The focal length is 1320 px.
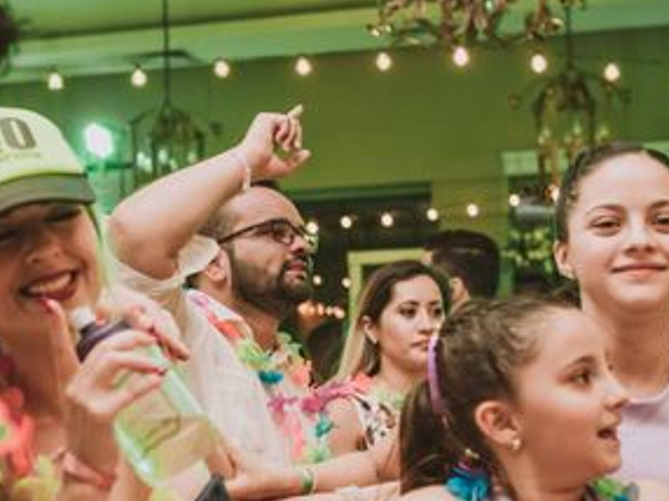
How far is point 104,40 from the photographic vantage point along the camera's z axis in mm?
9862

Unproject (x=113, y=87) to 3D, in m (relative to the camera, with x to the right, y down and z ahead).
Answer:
(-1.92, -1.40, 11.58)

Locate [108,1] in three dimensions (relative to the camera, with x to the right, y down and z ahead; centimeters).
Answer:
(-162, -177, 963)

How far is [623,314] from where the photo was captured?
7.75ft

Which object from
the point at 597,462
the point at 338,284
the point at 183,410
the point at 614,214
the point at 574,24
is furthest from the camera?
the point at 338,284

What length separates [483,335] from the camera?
222cm

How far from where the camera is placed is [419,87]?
1123cm

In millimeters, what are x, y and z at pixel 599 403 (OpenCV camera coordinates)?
(413, 239, 2063)

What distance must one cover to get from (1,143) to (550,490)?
39.5 inches

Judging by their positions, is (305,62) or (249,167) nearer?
(249,167)

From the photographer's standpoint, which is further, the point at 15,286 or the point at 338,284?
the point at 338,284

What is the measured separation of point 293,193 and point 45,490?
10010mm

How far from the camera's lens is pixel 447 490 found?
2115 millimetres

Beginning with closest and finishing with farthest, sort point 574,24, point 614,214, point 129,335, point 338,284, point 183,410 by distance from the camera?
point 129,335
point 183,410
point 614,214
point 574,24
point 338,284

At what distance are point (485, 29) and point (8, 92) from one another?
7.56 metres

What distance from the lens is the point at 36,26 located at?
9987 mm

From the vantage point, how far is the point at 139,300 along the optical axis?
162 cm

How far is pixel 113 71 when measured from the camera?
11116mm

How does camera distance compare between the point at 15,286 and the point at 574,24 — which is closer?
the point at 15,286

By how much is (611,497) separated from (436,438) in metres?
0.36

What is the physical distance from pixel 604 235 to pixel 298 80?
29.4 ft

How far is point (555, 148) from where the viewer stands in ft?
25.3

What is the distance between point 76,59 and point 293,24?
1839 mm
